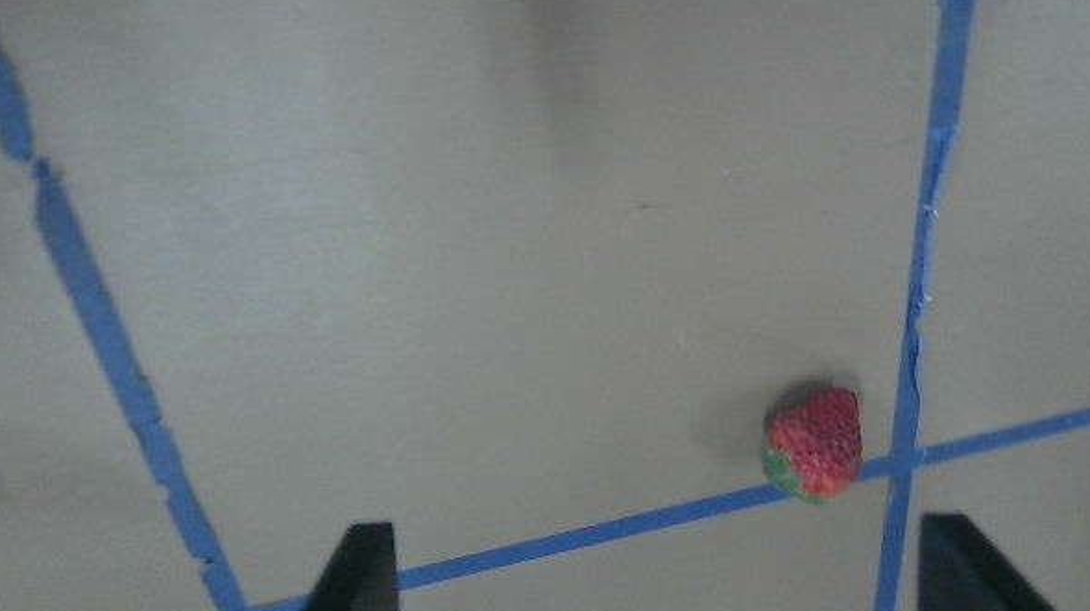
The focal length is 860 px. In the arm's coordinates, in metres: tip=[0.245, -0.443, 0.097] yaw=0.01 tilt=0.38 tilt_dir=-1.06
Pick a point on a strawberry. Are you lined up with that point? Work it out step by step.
Strawberry: pixel (811, 447)
Where the gripper would land: (562, 279)
Offset right in the image ≈ 0.074 m
Offset up in the image ≈ -0.060 m
Image right, in the arm's axes = (cos(yaw), sin(yaw)) = (cos(0.01), sin(0.01)) = (1.000, 0.010)
Image up, in the arm's axes = (-sin(yaw), cos(yaw)) = (-0.010, 1.000)
Move = offset right × image right + offset up × image up = 0.074 × (1.000, 0.010) + (-0.060) × (-0.010, 1.000) = (0.075, -0.059) m
Goal = tip + move = (0.245, -0.443) + (0.075, -0.059) = (0.320, -0.502) m
Distance to move = √(0.075² + (-0.059)²) = 0.095 m
Lined up (within 0.02 m)? 0.095 ≥ 0.02, so no
